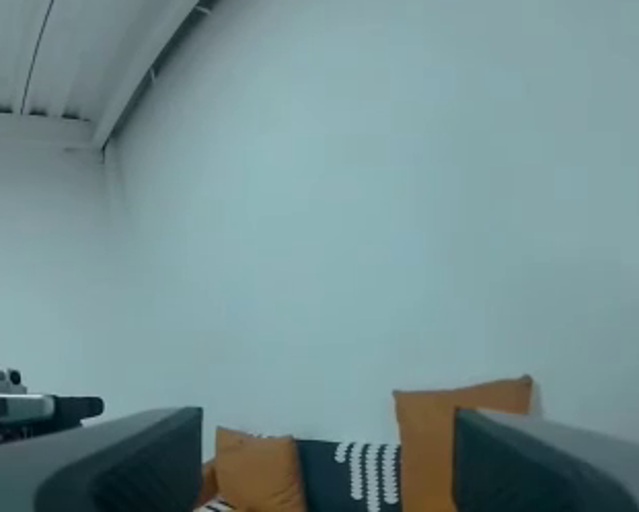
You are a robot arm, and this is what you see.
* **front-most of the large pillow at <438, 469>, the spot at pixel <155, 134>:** the large pillow at <438, 469>
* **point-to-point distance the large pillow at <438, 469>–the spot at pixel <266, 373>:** 76 cm
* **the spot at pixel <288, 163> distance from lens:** 108 cm
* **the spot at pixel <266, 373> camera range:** 122 cm
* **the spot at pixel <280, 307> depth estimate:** 114 cm
